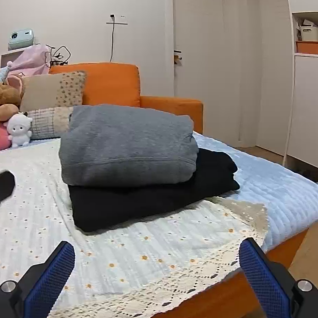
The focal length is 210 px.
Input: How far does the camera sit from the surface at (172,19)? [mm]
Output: 1563 millimetres.
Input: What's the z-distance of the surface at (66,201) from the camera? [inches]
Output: 14 inches.
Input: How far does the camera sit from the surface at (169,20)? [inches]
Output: 61 inches.
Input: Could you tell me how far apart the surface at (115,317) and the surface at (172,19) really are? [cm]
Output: 197 centimetres.
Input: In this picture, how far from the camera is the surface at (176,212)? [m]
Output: 0.31 metres.
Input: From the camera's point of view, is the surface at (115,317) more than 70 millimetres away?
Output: Yep.
